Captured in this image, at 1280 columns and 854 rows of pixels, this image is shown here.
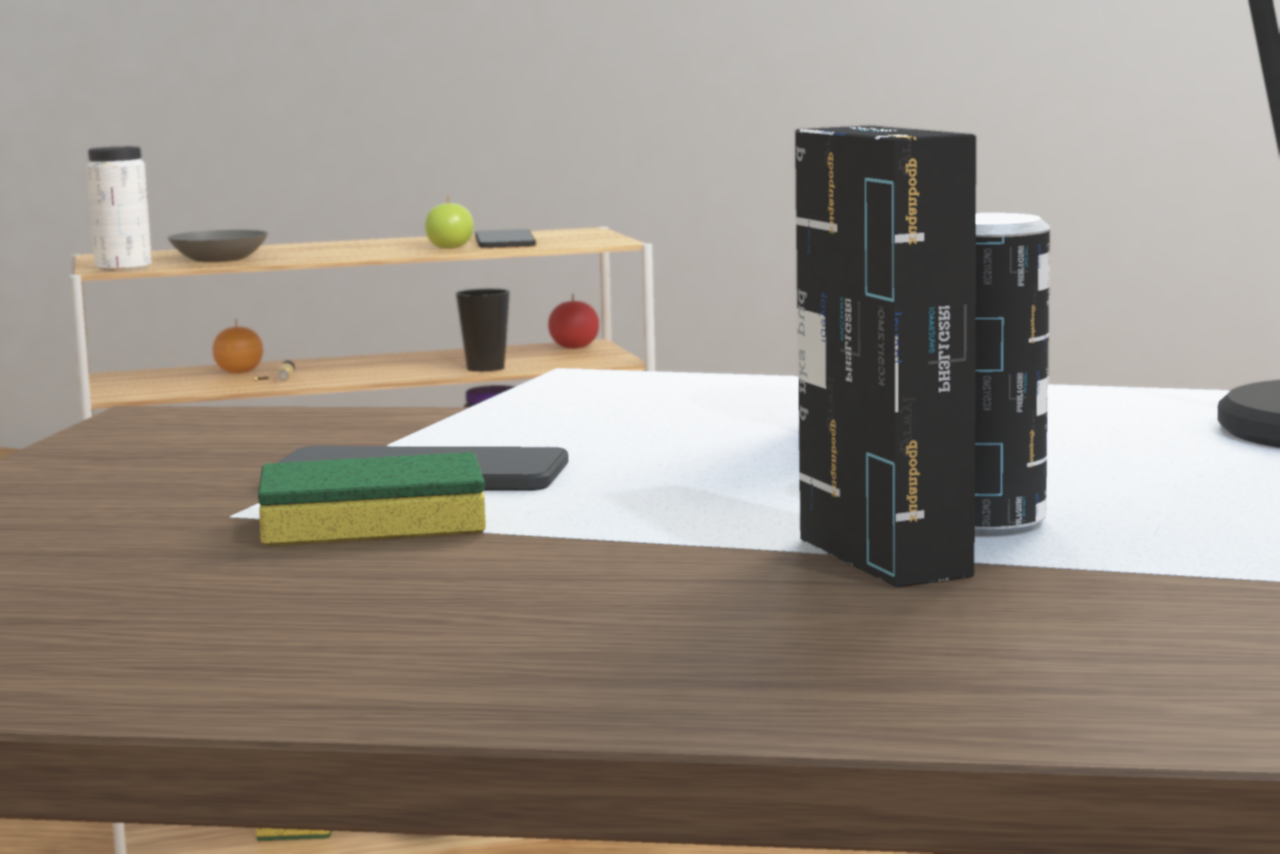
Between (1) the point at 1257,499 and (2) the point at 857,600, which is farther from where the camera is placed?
(1) the point at 1257,499

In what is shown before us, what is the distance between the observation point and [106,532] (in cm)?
95.5

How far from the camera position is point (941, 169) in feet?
2.634

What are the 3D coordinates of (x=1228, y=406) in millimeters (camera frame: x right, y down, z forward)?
(306, -11, 1094)

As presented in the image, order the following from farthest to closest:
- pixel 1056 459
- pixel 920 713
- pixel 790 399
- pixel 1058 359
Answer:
pixel 1058 359 > pixel 790 399 > pixel 1056 459 > pixel 920 713

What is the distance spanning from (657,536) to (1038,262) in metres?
0.201

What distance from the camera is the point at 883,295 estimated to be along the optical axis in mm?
813

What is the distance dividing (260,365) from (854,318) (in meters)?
2.066

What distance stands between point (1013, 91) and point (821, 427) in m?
3.231

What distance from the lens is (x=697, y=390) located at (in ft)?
4.159

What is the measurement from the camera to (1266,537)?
35.01 inches

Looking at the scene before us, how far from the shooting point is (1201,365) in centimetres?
389.1

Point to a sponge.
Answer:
(371, 499)

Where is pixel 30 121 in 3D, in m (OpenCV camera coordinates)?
(-1.534, -0.769, 5.302)

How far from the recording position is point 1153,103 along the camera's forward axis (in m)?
3.848

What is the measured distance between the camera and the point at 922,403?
81.7 cm

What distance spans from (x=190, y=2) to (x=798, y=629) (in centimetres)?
446.6

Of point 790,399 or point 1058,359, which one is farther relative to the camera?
point 1058,359
